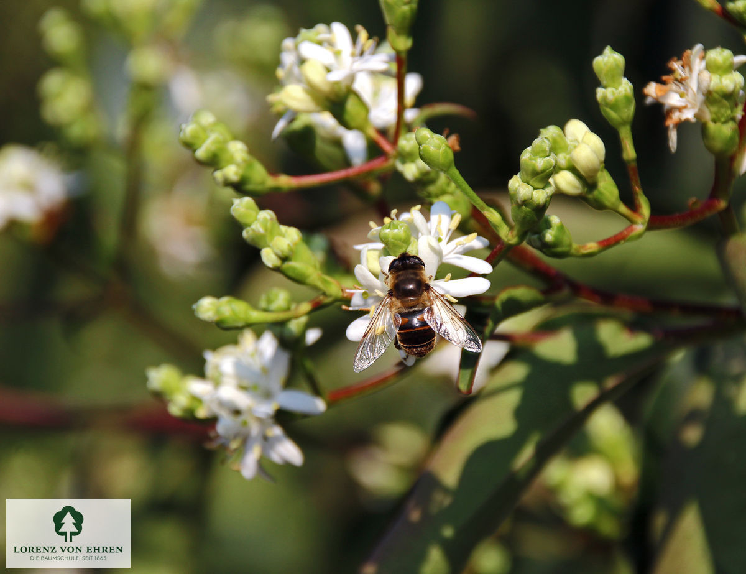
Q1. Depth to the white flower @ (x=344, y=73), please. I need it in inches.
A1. I'd estimate 5.6 in.

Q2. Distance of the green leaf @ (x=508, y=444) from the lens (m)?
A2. Depth: 0.151 m.

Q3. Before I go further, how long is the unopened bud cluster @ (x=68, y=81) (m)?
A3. It's about 0.026 m long.

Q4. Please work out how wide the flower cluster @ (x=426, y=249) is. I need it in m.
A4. Roughly 0.019 m.

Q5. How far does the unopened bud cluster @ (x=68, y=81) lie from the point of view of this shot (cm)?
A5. Estimated at 21.1 cm.

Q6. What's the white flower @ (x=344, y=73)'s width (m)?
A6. Something like 0.020 m.

